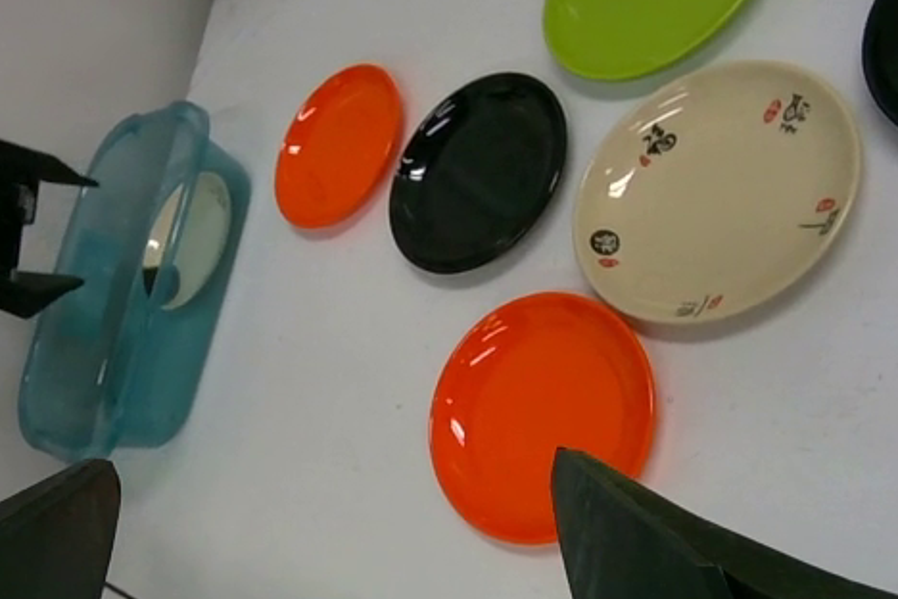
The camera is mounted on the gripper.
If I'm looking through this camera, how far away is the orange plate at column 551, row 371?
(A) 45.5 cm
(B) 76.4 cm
A
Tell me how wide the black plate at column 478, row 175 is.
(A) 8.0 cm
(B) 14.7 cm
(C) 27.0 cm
B
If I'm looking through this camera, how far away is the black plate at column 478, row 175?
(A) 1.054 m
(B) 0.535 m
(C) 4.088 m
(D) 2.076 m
B
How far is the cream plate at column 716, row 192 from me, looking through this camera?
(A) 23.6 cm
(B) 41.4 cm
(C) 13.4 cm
B
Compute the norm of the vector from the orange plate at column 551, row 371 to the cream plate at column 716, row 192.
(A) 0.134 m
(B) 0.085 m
A
